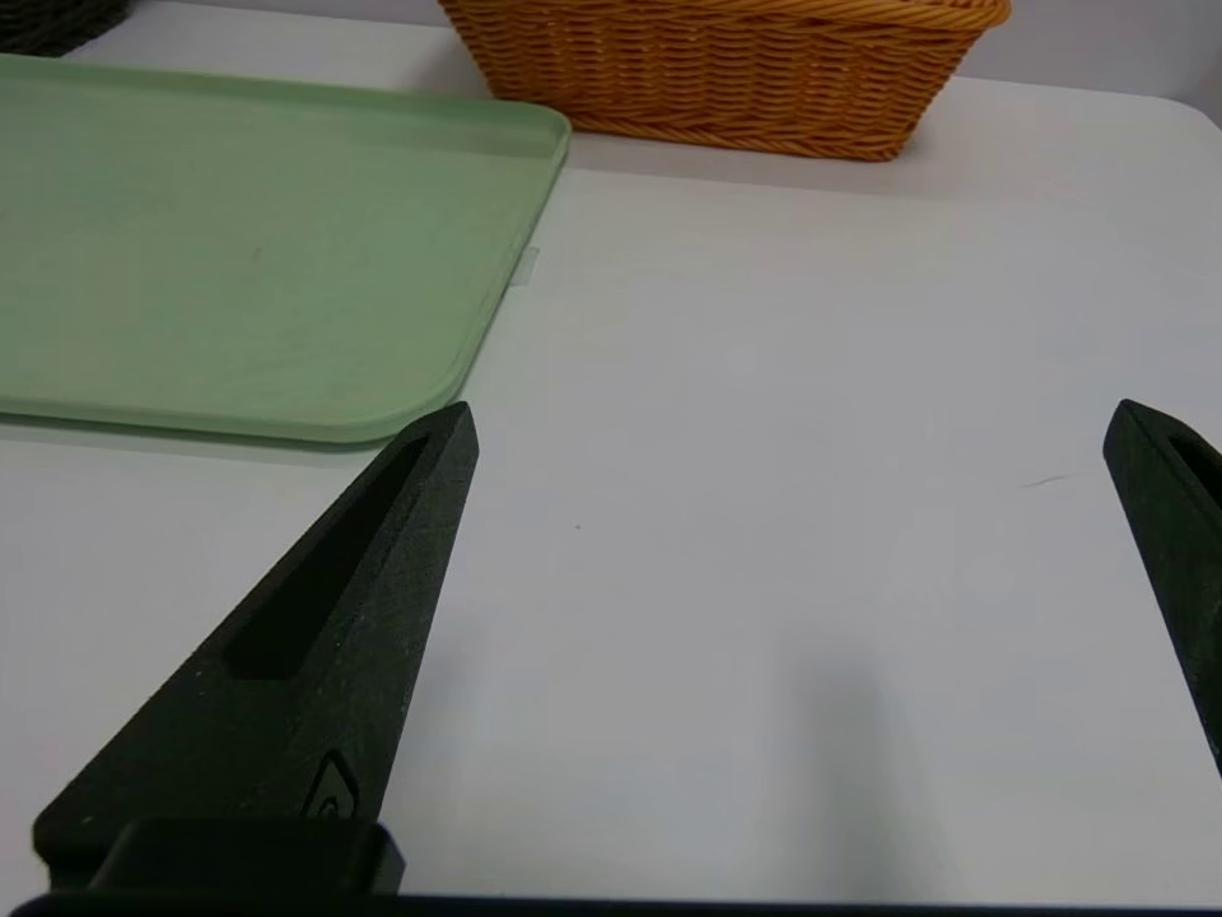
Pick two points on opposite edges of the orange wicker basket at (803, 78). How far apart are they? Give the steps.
Actual size: about 23.6 cm
Edge pixels: (488, 80), (946, 80)
Size in pixels = 946 - 488 = 458 px
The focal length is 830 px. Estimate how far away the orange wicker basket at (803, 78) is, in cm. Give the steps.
Depth = focal length * actual size / size in pixels = 830 * 23.6 / 458 = 42.8 cm
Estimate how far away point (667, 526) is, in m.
0.245
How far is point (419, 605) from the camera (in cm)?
9.8
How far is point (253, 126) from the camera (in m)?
0.420
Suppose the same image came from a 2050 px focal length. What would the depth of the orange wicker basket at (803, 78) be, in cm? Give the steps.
Depth = focal length * actual size / size in pixels = 2050 * 23.6 / 458 = 105.6 cm
